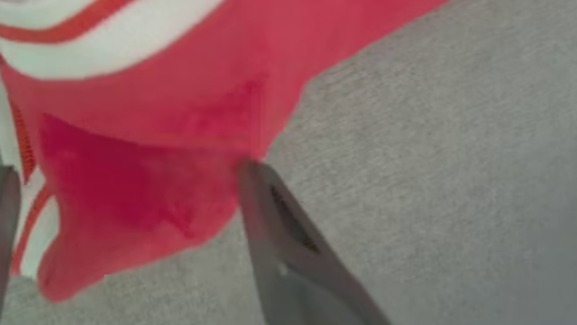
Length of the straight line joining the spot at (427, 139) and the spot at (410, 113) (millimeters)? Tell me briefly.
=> approx 13 millimetres
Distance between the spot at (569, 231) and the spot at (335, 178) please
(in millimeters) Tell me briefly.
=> ~135 millimetres
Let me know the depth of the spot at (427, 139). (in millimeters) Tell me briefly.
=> Roughly 219 millimetres.
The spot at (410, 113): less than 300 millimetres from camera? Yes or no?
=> yes
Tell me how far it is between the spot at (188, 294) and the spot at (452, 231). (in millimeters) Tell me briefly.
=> About 110 millimetres apart.
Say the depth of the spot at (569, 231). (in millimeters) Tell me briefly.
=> Close to 280 millimetres.
